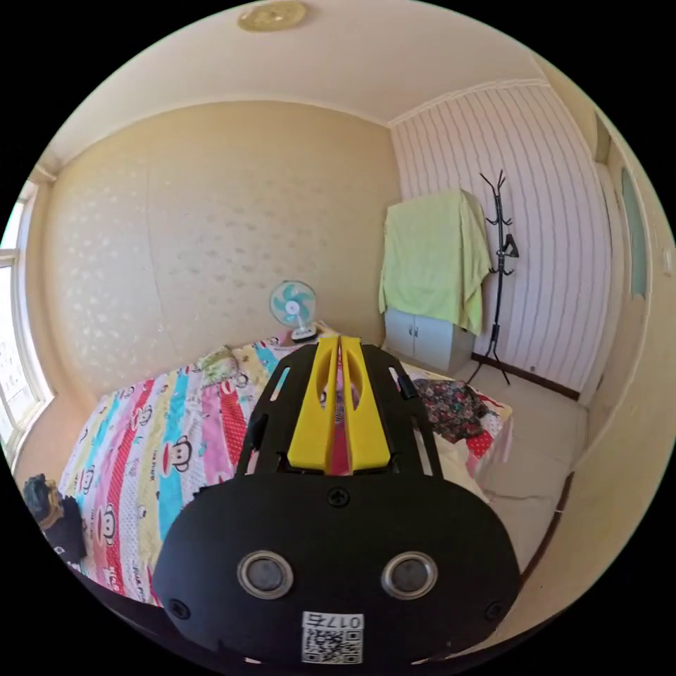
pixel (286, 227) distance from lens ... 127.1 cm
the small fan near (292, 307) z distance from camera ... 120.6 cm
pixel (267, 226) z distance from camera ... 119.5 cm
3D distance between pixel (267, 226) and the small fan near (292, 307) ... 63.7 cm
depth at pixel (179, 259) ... 94.3 cm
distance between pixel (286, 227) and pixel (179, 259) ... 77.7 cm
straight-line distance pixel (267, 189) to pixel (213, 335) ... 110.6 cm
